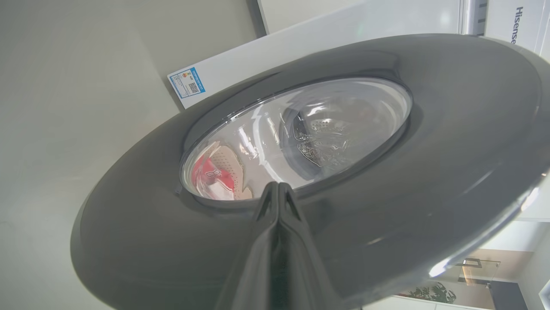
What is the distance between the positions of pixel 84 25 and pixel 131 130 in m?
0.262

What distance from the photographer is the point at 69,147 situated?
0.405 metres

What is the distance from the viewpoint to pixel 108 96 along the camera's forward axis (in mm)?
488

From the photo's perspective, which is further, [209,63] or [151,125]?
[151,125]

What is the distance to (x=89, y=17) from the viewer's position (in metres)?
0.474

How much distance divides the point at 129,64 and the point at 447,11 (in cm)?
70.4

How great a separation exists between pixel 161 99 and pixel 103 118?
0.159 metres

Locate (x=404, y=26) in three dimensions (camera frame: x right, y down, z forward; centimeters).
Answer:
(20.9, -23.0, 33.8)

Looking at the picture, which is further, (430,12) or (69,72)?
(69,72)

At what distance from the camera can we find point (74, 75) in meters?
0.433

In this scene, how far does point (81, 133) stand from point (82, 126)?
14 millimetres

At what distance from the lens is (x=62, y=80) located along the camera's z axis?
410 mm

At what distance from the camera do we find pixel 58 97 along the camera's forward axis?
401 mm

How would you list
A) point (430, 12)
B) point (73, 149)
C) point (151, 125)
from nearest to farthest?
1. point (430, 12)
2. point (73, 149)
3. point (151, 125)

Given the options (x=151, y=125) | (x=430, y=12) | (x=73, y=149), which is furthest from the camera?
(x=151, y=125)

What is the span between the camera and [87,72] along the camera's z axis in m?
0.455

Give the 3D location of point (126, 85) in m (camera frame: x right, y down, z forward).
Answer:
(-0.390, -0.208, 0.531)

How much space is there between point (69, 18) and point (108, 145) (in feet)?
0.972

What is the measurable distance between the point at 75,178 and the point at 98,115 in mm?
153

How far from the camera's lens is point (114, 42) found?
1.706 ft

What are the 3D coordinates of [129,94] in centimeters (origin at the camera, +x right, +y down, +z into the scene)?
(-38.5, -18.7, 53.5)

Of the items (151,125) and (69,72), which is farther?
(151,125)

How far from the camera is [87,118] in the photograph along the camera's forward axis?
44.3cm
